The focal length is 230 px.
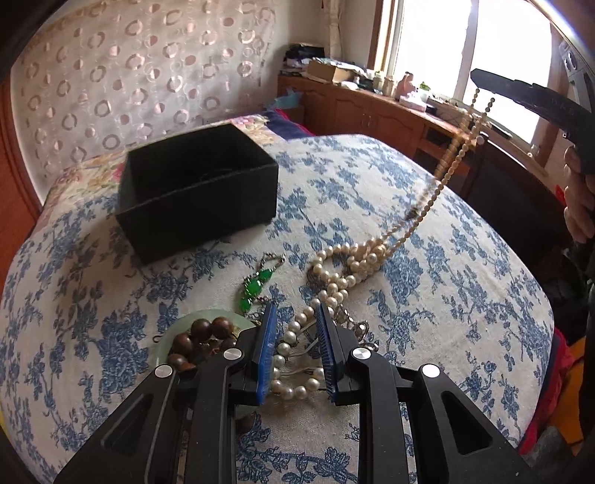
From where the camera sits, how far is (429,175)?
0.318 m

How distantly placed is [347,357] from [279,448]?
0.250 ft

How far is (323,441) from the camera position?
9.6 centimetres

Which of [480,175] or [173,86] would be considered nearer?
[480,175]

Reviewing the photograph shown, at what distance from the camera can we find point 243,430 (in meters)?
0.097

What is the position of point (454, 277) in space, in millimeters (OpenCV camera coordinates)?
(154, 23, 184)

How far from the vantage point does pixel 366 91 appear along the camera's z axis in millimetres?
1308

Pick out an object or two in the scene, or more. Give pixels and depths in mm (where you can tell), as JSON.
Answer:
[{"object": "bead strand", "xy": [443, 175]}, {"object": "box", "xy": [197, 190], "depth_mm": 143}]

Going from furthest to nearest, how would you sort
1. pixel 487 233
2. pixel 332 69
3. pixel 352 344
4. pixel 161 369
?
pixel 332 69 > pixel 487 233 > pixel 352 344 > pixel 161 369

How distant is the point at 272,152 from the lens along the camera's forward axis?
30.0 centimetres

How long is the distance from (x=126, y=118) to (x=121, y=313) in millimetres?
2007

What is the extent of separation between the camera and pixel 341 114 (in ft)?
4.595

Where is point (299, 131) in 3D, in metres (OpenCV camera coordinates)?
(0.015, -0.656, 1.107)

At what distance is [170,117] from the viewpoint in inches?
57.98

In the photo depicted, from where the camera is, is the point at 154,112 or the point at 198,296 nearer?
the point at 198,296

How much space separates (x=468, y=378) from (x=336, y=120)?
1.730m

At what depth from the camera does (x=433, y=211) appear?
0.250 meters

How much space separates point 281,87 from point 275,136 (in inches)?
47.79
